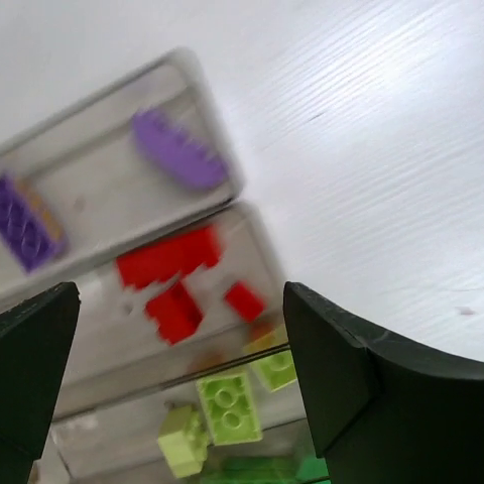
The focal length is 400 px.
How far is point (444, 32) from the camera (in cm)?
21.7
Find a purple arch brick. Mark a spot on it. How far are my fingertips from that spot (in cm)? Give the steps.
Where the fingertips would meet: at (177, 290), depth ≈ 14.9 cm
Purple arch brick: at (164, 143), depth ≈ 22.7 cm
Forward = object depth − fingertip depth = 22.7 − 14.9 = 7.8 cm
Right of the fingertips ≈ -1.1 cm
Down from the fingertips ≈ -7.6 cm
Distance = √(forward² + right² + down²) = √(7.8² + (-1.1)² + (-7.6)²) = 10.9 cm
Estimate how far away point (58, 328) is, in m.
0.130
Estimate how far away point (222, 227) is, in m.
0.262
